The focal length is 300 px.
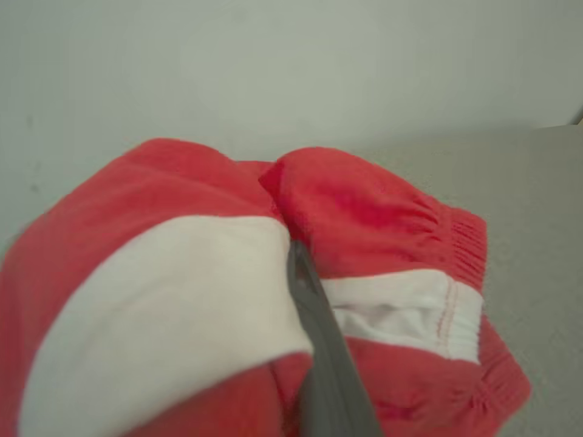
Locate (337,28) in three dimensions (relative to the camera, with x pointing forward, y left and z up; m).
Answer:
(0.350, -0.053, 0.217)

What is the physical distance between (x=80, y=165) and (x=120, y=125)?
2.86 inches

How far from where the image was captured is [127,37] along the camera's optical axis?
29.5 centimetres

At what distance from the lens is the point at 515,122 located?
547 millimetres

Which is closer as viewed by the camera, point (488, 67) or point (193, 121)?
point (193, 121)

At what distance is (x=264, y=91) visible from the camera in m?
0.374

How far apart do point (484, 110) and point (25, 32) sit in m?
0.612

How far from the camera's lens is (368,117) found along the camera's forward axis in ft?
1.457

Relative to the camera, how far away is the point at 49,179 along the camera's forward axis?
0.358 metres

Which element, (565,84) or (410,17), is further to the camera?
(565,84)

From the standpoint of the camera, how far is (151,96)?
336mm

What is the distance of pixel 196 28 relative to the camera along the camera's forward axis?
309 mm

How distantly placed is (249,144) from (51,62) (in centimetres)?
22.0

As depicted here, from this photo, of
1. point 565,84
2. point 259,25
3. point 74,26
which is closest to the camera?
point 74,26

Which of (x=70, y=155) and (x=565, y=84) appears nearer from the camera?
(x=70, y=155)

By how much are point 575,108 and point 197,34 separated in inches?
27.71

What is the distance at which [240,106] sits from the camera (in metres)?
0.376

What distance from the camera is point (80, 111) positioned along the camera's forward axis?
0.323 metres

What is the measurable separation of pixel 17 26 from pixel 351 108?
1.200ft

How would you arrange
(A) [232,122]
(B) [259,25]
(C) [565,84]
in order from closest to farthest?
(B) [259,25], (A) [232,122], (C) [565,84]

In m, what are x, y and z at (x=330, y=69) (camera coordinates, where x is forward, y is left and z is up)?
(0.380, -0.048, 0.185)

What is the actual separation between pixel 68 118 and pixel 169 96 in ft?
0.358

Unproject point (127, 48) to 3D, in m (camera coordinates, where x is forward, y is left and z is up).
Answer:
(0.301, 0.161, 0.167)
